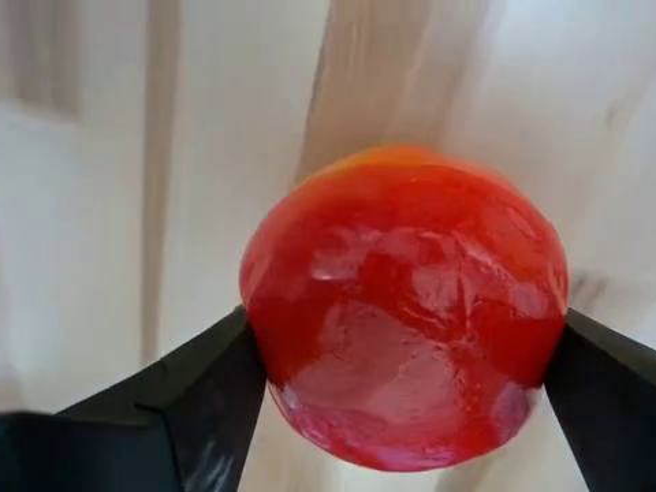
depth reading for the glossy red fruit ... 3 inches
left-right and up-down from the gripper's centerline to the glossy red fruit ... Left 0 inches, then up 1 inch
